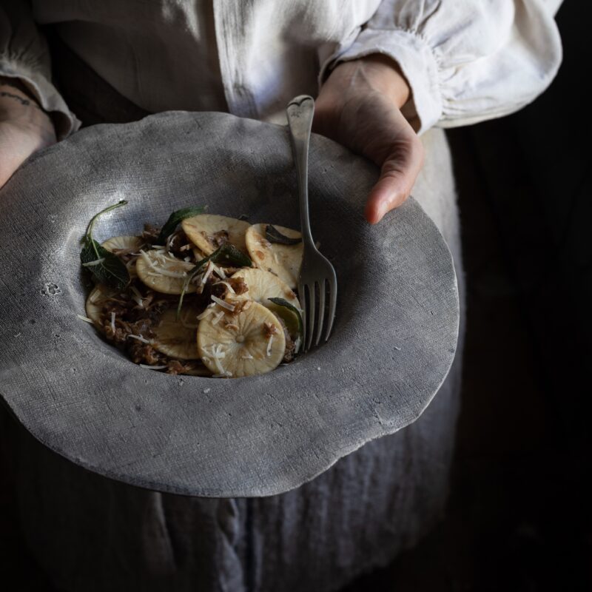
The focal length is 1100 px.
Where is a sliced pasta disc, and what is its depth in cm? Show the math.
Location: (241, 342)
Opposite edges: (197, 347), (284, 337)
Size in pixels = sqrt((284 - 197)**2 + (347 - 337)**2) = 88 px
True size ~ 5.7 cm
Distance from the camera = focal length * true size / size in pixels = 1100 * 5.7 / 88 = 71.2 cm
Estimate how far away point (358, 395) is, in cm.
66.5
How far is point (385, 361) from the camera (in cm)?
68.2
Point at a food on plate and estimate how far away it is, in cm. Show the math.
Location: (197, 295)
Opposite edges: (95, 282), (299, 306)
Size in pixels = sqrt((299 - 95)**2 + (306 - 282)**2) = 205 px
True size ~ 13.9 cm
Distance from the camera = focal length * true size / size in pixels = 1100 * 13.9 / 205 = 74.6 cm
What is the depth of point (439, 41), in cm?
88.8
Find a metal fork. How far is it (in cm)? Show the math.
Location: (310, 257)
Opposite edges: (297, 97), (317, 343)
Size in pixels = sqrt((317 - 297)**2 + (343 - 97)**2) = 247 px
True size ~ 17.3 cm
Distance from the camera = focal length * true size / size in pixels = 1100 * 17.3 / 247 = 77.0 cm
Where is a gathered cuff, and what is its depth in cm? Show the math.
Location: (409, 65)
Opposite edges: (357, 35), (442, 102)
Size in pixels = sqrt((442 - 357)**2 + (102 - 35)**2) = 108 px
True size ~ 8.6 cm
Distance from the camera = focal length * true size / size in pixels = 1100 * 8.6 / 108 = 87.6 cm
